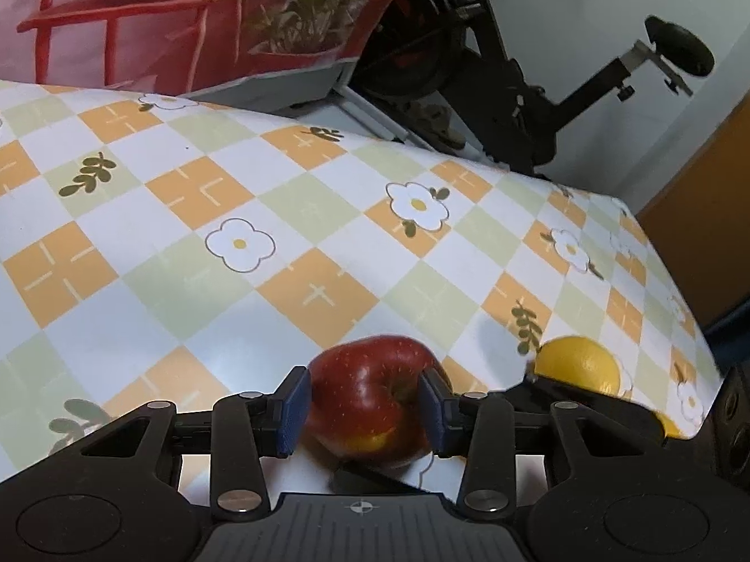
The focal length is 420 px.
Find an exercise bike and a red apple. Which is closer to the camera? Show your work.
Exercise bike: pixel (416, 55), depth ≈ 113.5 cm
Red apple: pixel (363, 414), depth ≈ 14.7 cm
Depths: 14.7 < 113.5
Closer to the camera: red apple
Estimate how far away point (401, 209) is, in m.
0.33
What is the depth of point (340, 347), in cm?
16.7
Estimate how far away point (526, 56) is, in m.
1.17
